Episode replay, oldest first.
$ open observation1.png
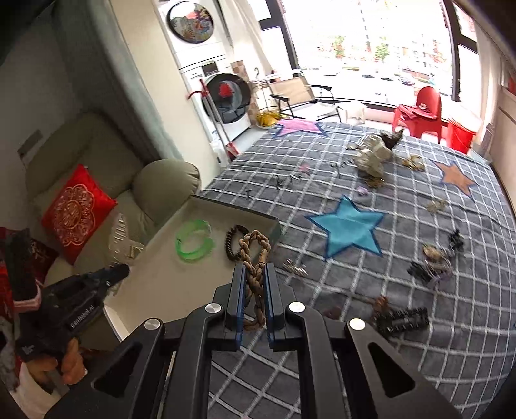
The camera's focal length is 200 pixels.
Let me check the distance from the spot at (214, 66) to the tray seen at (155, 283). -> 183.0 cm.
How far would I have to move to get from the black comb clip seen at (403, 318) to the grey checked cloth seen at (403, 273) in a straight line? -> 6.8 cm.
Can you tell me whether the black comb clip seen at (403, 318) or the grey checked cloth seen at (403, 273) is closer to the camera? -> The black comb clip.
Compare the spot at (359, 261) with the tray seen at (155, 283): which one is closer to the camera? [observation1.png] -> The spot at (359, 261).
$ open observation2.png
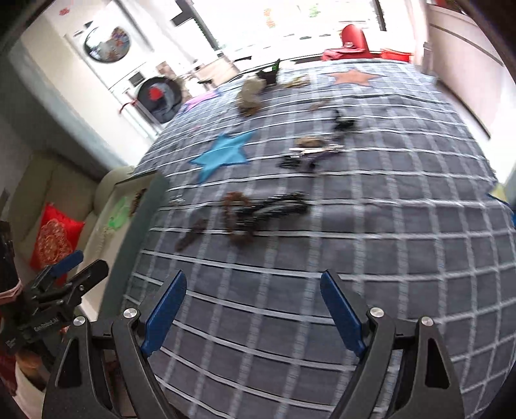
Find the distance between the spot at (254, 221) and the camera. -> 20.5 cm.
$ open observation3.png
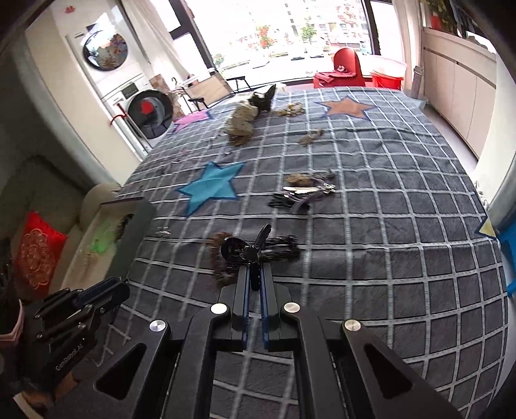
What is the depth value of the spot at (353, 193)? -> 22.2 cm.
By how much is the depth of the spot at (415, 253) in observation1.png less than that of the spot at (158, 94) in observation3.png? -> 122.3 cm.
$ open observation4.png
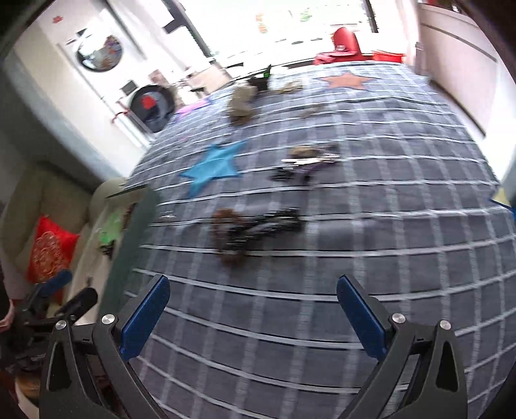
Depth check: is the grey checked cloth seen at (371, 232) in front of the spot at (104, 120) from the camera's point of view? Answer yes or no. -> Yes.
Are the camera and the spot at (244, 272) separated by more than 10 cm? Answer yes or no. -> Yes.
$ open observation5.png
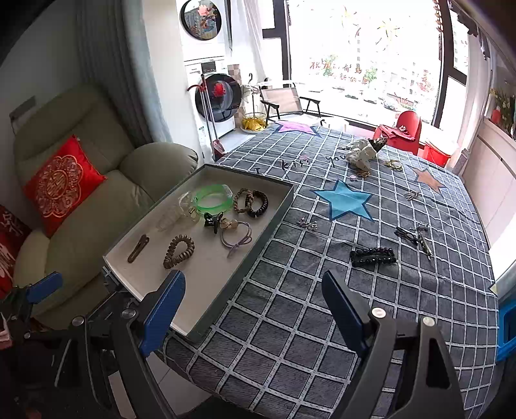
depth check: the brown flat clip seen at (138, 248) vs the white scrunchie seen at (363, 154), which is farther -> The white scrunchie.
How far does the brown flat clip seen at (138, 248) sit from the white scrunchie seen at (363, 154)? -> 52.1 cm.
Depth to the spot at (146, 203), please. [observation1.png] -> 63.4 cm.
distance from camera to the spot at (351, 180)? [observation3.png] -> 23.3 cm.
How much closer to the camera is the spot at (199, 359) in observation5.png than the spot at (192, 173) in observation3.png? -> 17.6 cm.
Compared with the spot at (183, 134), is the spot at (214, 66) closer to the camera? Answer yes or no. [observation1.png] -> No.
